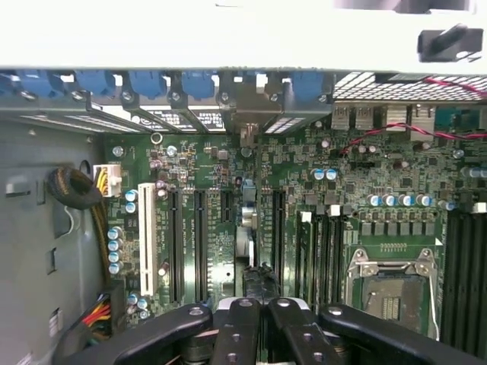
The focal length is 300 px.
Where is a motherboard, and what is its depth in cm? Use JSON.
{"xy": [340, 209], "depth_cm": 22.5}
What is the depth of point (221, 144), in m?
0.234
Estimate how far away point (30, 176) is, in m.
0.160
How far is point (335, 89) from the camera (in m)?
0.172
